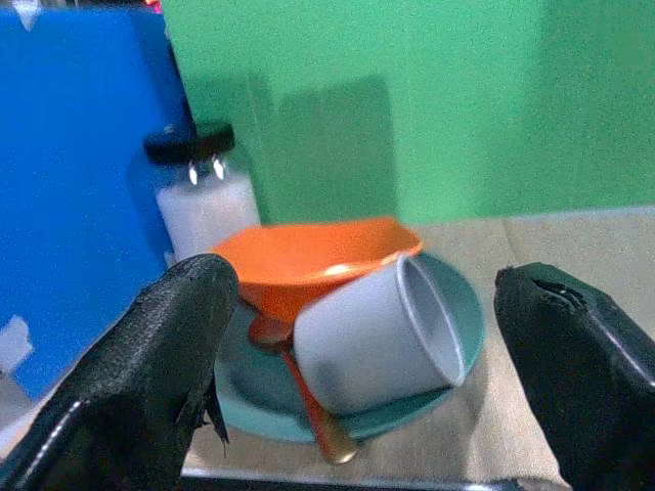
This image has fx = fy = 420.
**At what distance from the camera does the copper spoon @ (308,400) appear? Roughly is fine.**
Around 25 cm.

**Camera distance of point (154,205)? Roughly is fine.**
It's roughly 47 cm from the lens.

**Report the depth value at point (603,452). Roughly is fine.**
It's about 6 cm away.

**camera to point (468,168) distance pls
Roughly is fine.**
Looks like 48 cm.

